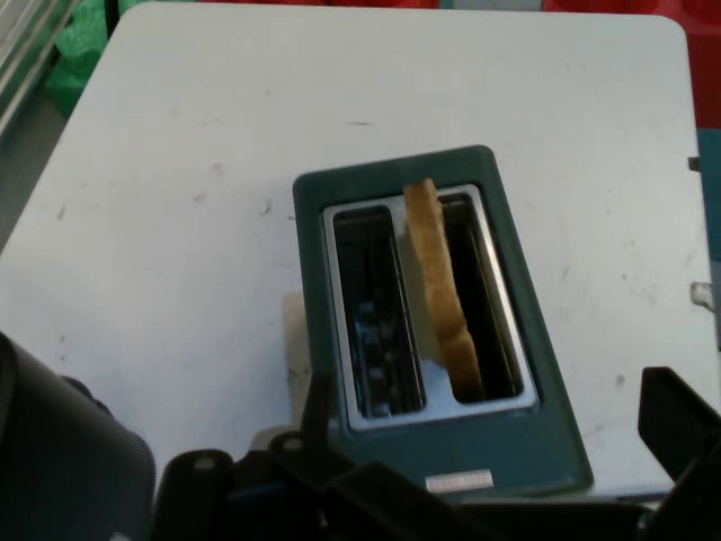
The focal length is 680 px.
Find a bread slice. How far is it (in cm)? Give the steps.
Location: (424, 209)
Endpoints: (424, 296), (455, 289)
Apparent size = √((455 - 424)² + (296 - 289)²) = 32 px
Actual size ≈ 1.5 cm
Distance from the camera = focal length · actual size / apparent size = 680 · 1.5 / 32 = 31.9 cm
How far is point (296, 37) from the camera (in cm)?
74.0
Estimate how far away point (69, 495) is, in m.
0.376
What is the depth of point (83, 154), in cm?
67.5
